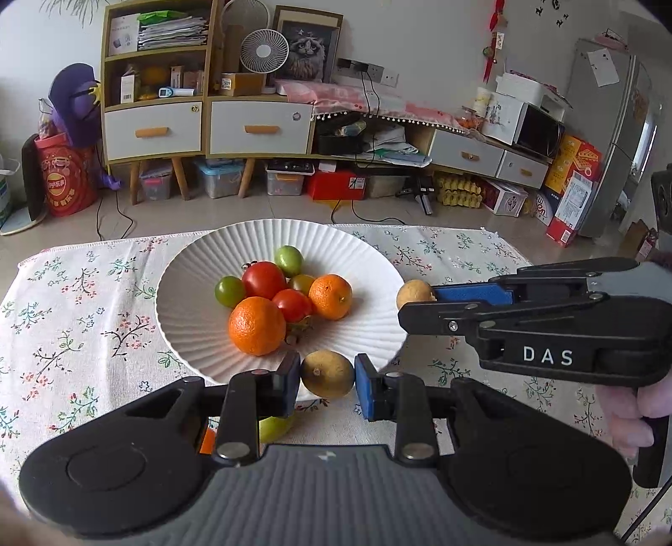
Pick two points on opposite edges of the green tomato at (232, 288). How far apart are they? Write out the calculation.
Physical span ≈ 2.5 cm
Edges: (218, 301), (241, 281)
Span in the image = √((241 - 218)² + (301 - 281)²) = 30 px
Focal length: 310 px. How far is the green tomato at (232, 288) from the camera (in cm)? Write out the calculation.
Depth = focal length × physical span / span in the image = 310 × 2.5 / 30 = 25.8 cm
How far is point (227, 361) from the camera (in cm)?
19.9
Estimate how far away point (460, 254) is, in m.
0.42
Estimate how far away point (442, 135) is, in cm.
116.0
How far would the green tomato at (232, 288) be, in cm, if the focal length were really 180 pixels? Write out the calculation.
Depth = focal length × physical span / span in the image = 180 × 2.5 / 30 = 15.0 cm
